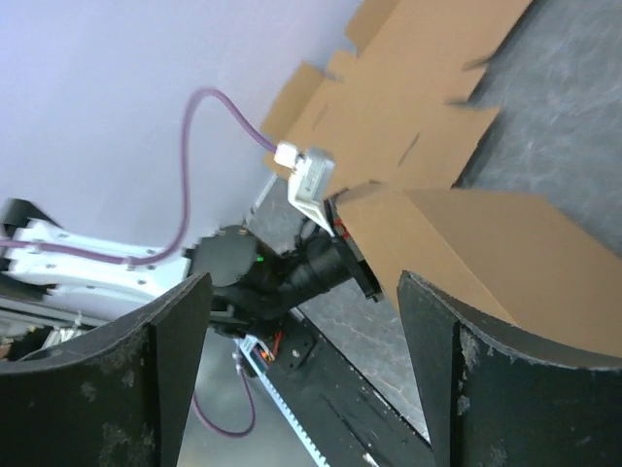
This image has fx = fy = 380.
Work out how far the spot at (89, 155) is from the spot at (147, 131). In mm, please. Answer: 108mm
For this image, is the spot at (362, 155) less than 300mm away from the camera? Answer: no
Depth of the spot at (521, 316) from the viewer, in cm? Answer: 23.1cm
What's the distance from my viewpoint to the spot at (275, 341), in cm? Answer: 61.9cm
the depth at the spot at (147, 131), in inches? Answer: 28.0in
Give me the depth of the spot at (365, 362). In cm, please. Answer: 51.5cm
